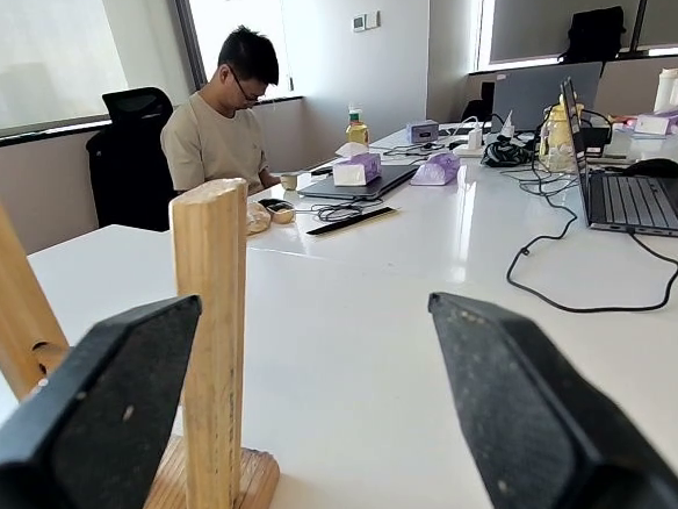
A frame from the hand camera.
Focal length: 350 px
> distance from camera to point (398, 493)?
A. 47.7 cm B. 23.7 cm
B
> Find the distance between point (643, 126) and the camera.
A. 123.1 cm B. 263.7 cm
A
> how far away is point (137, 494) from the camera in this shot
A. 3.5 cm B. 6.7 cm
B
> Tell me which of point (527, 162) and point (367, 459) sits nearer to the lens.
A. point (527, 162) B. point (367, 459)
B
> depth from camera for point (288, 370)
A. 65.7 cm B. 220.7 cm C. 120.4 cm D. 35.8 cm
D
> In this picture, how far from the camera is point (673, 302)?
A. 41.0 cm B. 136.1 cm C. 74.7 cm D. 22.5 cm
A
